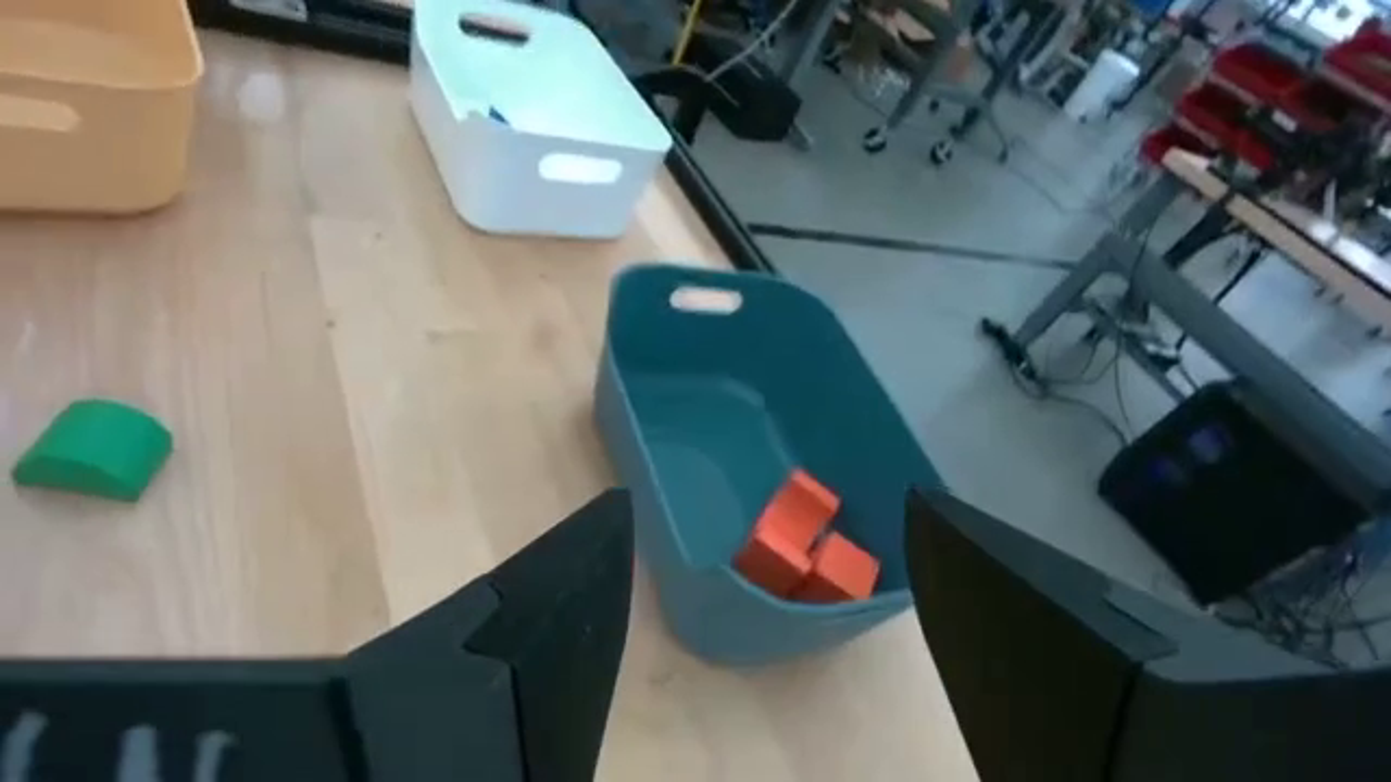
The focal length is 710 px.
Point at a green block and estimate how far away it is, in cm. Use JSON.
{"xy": [103, 446], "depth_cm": 25.4}
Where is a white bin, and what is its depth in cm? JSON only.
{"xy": [548, 140], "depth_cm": 41.9}
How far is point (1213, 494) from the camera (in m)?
1.955
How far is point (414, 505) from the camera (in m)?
0.309
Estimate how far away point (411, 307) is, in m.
0.389
